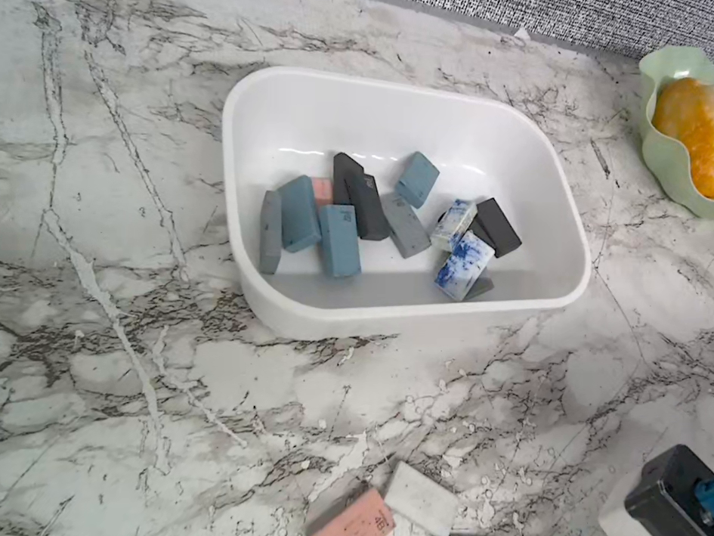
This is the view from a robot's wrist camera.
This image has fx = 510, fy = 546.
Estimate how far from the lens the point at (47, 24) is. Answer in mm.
The camera is 361 mm from the point at (47, 24).
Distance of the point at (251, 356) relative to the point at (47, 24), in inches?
About 10 in.
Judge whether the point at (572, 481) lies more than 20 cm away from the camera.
Yes.
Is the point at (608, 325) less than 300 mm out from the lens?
No.
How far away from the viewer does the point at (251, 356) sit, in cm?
31 cm or so.
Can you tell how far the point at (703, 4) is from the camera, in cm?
The depth is 58 cm.
